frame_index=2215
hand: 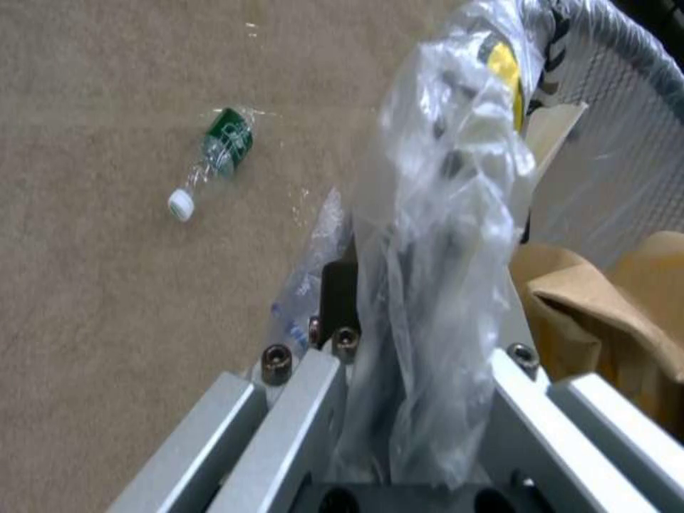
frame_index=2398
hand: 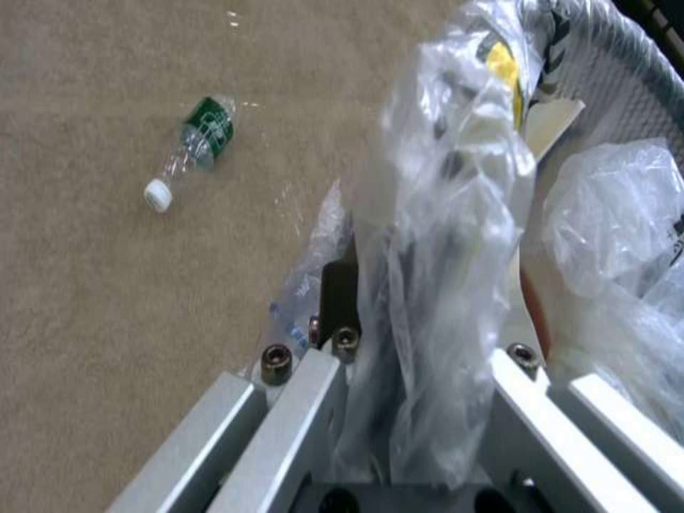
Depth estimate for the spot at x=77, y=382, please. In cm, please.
Approximately 37.8 cm

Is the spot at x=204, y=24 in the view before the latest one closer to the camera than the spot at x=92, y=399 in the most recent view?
No

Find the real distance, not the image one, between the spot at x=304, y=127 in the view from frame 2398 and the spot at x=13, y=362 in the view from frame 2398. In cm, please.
Approximately 48.8 cm

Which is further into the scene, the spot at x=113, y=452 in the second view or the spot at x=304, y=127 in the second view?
The spot at x=304, y=127 in the second view

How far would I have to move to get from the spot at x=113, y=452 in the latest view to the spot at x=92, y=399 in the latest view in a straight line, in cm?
Approximately 4.9 cm

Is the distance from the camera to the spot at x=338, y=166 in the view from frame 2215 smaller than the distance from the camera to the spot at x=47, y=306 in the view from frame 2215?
No

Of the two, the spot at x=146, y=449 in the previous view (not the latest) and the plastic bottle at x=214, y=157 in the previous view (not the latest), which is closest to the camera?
The spot at x=146, y=449 in the previous view (not the latest)

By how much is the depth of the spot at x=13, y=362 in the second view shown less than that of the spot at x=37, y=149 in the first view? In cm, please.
9.5 cm

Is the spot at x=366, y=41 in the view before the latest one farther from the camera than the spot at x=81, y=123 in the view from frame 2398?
Yes

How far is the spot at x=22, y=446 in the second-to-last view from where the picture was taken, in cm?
Approximately 34.8 cm

